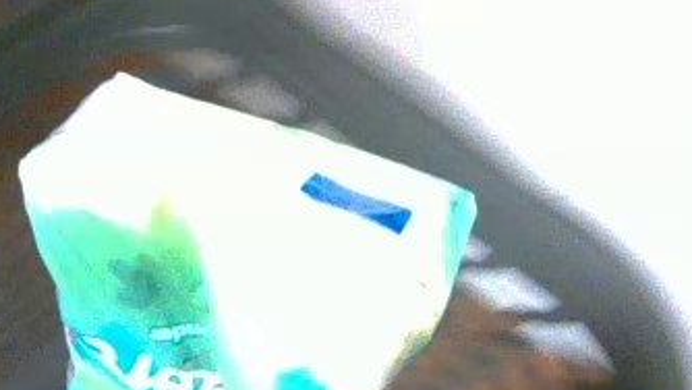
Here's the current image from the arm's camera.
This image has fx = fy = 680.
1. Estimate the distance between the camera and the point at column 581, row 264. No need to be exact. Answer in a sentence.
From the lens, the point at column 581, row 264 is about 27 cm away.
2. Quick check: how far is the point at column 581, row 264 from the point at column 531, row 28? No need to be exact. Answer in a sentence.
The actual distance between the point at column 581, row 264 and the point at column 531, row 28 is close to 22 cm.
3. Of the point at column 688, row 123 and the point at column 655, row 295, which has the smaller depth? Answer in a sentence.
Of the point at column 688, row 123 and the point at column 655, row 295, the camera is closer to the point at column 655, row 295.
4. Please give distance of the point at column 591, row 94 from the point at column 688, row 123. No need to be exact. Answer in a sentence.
The estimated distance from the point at column 688, row 123 to the point at column 591, row 94 is 6 cm.
